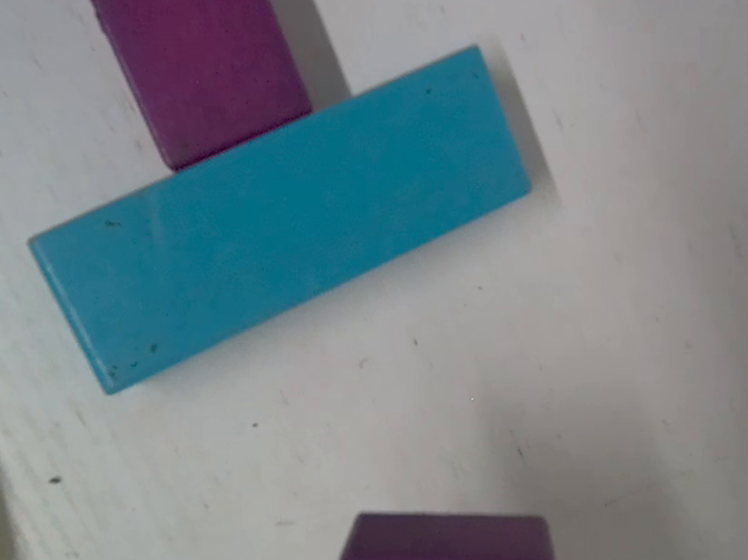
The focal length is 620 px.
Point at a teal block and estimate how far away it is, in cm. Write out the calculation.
Location: (195, 257)
Edges: (67, 318), (504, 117)
Apparent size = √((504 − 67)² + (318 − 117)²) = 481 px
Real size ≈ 9.0 cm
Distance = focal length × real size ÷ apparent size = 620 × 9.0 ÷ 481 = 11.6 cm
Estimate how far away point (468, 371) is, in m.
0.14
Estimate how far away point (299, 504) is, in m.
0.14
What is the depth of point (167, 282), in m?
0.11
